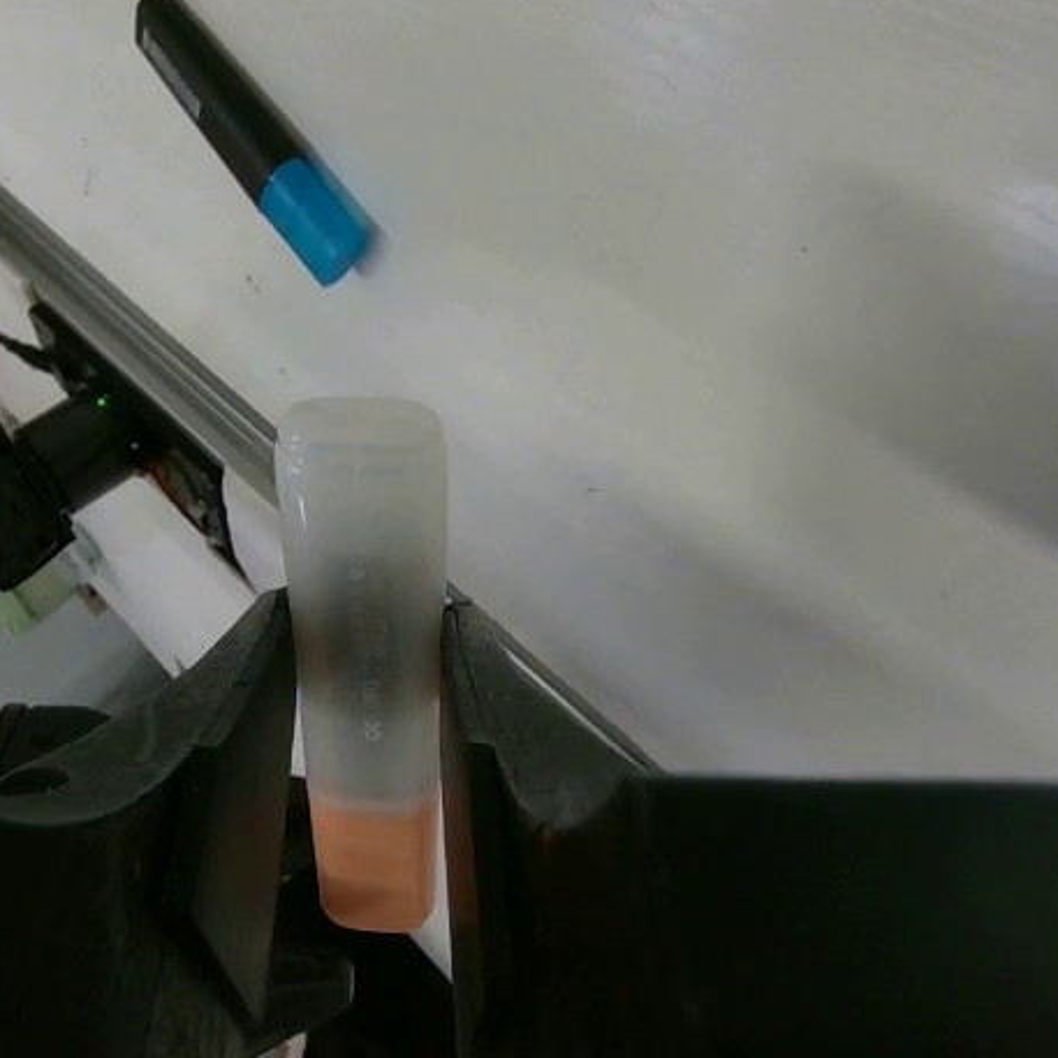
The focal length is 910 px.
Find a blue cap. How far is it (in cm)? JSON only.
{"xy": [313, 223], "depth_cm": 27.6}
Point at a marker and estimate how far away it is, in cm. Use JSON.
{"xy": [364, 642], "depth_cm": 13.9}
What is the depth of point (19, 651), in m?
1.624
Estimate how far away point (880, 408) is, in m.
0.181
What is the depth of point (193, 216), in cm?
36.2
